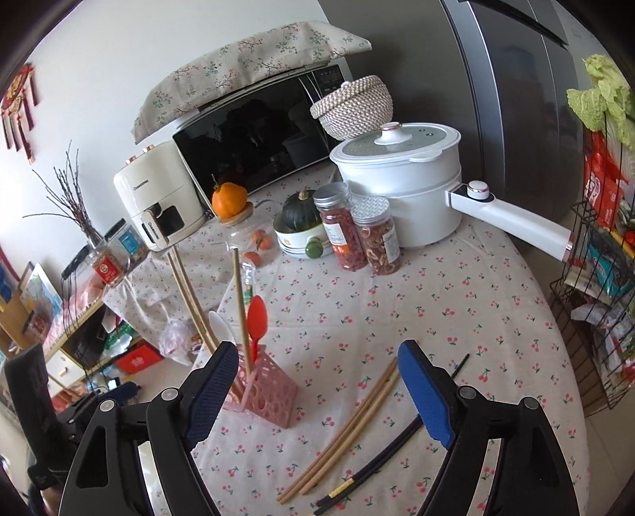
the point at (345, 191) or the point at (175, 382) nearer to camera
=> The point at (345, 191).
the point at (508, 252) or the point at (509, 370) nearer to camera
=> The point at (509, 370).
the point at (360, 317) or the point at (297, 488) nearer to camera
=> The point at (297, 488).
